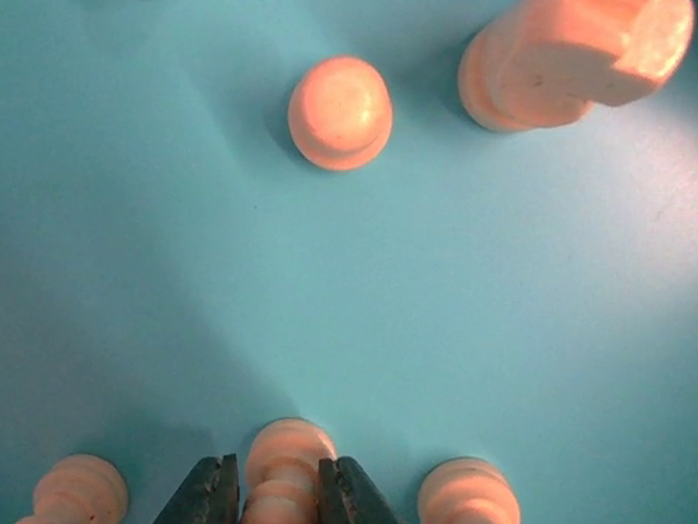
What is the distance between the camera and the knight located at (x=572, y=45)? Reply in plain English.
Answer: That's 0.062 meters.
Distance from the knight located at (x=572, y=45) to the cream pawn located at (x=284, y=489)? Reply in plain English.
Answer: About 0.068 meters, straight-line.
how far away is pixel (x=242, y=471) from the camera in this shot
Reply in plain English.
Answer: Roughly 0.107 meters from the viewpoint.
I need to know: is pixel (x=236, y=302) over 0.06 meters from the camera? Reply YES or NO.
Answer: YES
please estimate depth for the cream pawn located at (x=284, y=489)
Reply in plain English.
Answer: It's 0.088 meters away.
